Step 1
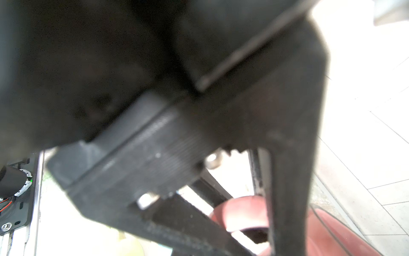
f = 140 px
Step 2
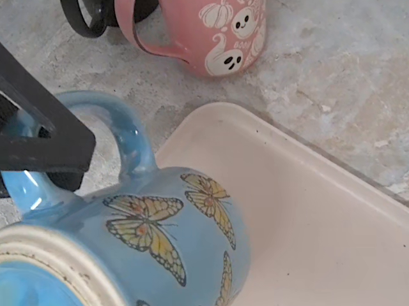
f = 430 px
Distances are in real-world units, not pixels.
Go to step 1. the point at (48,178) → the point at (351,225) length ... 0.82m
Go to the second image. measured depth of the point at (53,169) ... 0.17m
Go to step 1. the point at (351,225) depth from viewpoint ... 0.39m
